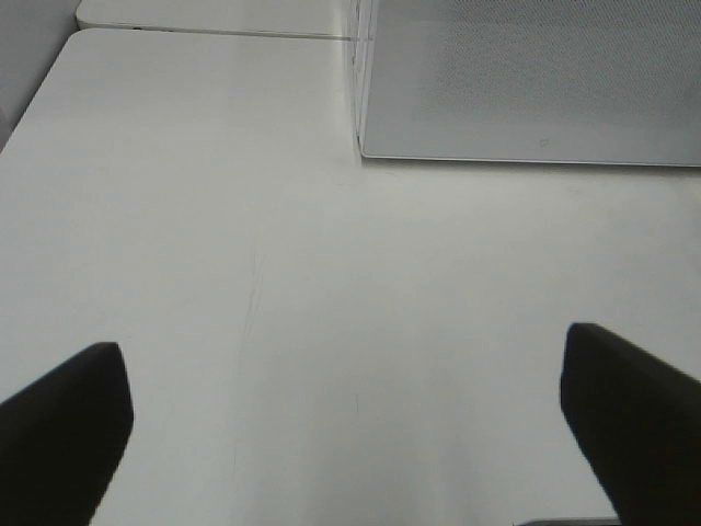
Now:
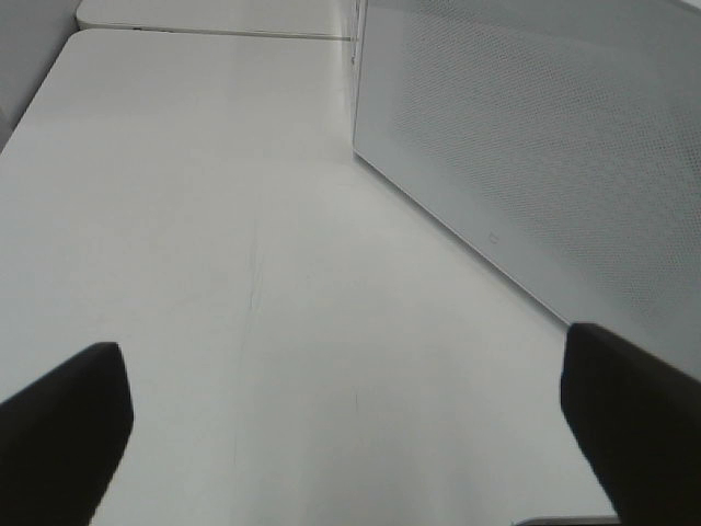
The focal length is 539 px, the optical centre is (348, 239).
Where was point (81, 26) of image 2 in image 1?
[81, 26]
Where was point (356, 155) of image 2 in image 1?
[357, 155]
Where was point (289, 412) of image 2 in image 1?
[291, 413]
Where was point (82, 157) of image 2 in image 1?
[82, 157]
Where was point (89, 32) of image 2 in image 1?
[89, 31]
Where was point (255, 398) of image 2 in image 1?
[256, 399]
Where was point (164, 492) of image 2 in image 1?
[165, 493]
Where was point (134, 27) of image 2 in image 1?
[134, 27]
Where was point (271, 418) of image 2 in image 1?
[272, 418]
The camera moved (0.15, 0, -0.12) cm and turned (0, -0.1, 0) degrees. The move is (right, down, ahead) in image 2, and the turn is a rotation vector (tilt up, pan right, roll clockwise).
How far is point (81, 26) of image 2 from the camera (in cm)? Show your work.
Same point in image 1: (81, 26)
Lens distortion: small
With the camera's turn undone = (81, 26) rotated by (0, 0.1, 0) degrees = (82, 26)
Disparity in x = 82 - 81 = 1 px, too small to triangulate
Estimated depth ≈ 67.1 cm
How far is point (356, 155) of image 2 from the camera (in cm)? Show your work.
Same point in image 1: (357, 155)
Lens distortion: small
With the camera's turn undone = (357, 155) rotated by (0, 0.1, 0) degrees = (358, 155)
Disparity in x = 358 - 356 = 2 px, too small to triangulate
Estimated depth ≈ 54.4 cm
